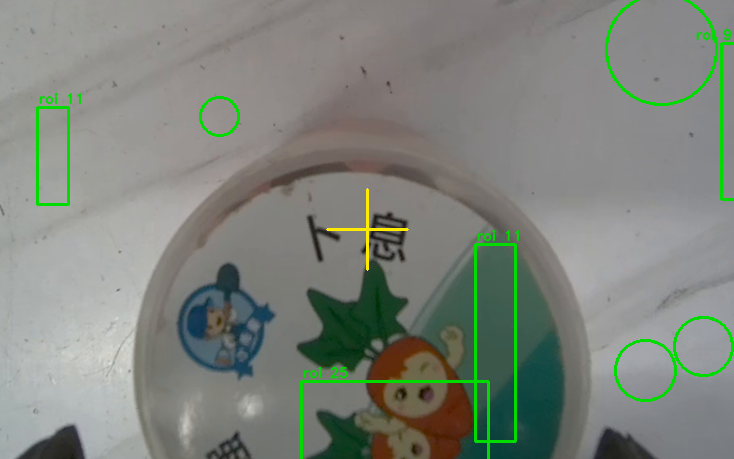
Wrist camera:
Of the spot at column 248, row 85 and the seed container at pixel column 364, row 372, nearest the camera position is the seed container at pixel column 364, row 372.
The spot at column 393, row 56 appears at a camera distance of 168 mm.
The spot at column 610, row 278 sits 185 mm from the camera.
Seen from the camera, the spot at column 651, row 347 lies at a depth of 191 mm.
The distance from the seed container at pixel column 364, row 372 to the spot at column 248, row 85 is 106 mm.
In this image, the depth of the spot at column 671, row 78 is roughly 170 mm.
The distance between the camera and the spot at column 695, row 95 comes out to 171 mm.
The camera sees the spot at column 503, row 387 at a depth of 100 mm.
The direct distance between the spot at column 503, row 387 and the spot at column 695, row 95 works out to 125 mm.
